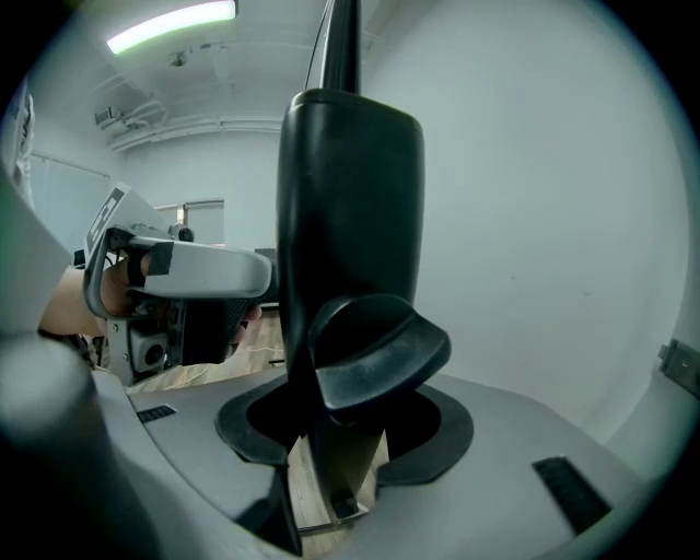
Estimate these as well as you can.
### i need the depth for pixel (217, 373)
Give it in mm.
1126 mm

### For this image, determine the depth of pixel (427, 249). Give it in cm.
56.6 cm

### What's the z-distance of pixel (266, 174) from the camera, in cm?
197.8 cm

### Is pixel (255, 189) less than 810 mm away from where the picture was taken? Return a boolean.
False

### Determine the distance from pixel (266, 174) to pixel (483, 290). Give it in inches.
107.2 in

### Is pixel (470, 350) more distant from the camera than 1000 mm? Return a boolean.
False

